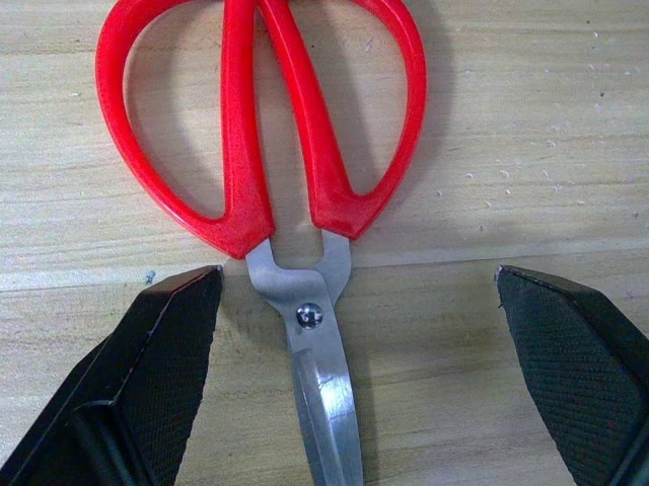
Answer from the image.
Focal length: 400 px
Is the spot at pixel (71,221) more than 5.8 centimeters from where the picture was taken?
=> Yes.
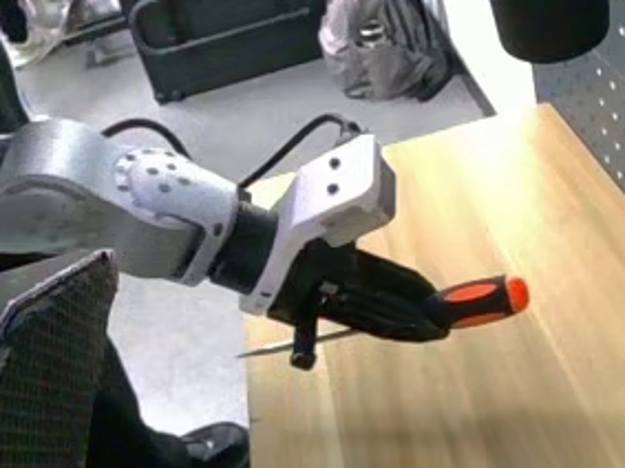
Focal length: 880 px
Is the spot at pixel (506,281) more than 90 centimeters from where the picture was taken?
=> No.
